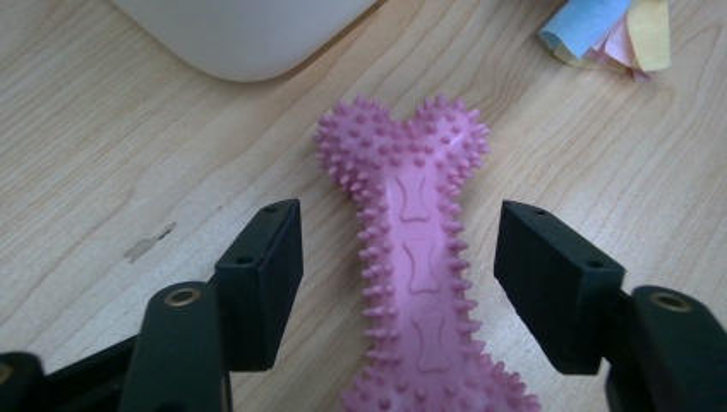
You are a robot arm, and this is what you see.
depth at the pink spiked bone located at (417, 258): 4 in
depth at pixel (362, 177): 5 in
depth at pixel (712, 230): 6 in
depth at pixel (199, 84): 6 in
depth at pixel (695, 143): 6 in
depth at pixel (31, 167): 5 in
